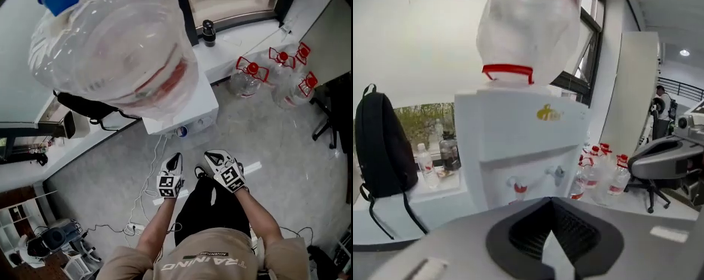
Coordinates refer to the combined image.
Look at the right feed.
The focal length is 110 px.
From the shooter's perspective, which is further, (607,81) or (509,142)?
(607,81)

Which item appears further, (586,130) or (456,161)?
(456,161)

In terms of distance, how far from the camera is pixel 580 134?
10.66 inches

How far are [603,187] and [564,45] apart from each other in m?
1.055

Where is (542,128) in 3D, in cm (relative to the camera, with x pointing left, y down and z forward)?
(-2.6, -2.2, 20.7)

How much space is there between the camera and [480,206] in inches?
8.36

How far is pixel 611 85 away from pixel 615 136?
599 mm

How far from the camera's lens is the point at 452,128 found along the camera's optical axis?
0.786 metres

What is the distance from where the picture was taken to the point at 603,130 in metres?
1.157

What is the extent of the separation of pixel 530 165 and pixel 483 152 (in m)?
0.112

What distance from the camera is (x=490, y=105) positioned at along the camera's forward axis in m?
0.155

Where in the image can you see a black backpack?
(381, 148)

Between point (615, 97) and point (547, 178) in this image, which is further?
point (615, 97)

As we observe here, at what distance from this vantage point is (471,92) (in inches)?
5.57

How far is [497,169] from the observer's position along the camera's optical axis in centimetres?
20.6

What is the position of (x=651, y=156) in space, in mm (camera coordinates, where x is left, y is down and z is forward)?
(-138, 18, 83)

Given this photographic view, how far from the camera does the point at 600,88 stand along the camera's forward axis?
44.25 inches

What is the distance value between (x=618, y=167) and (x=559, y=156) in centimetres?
81.7
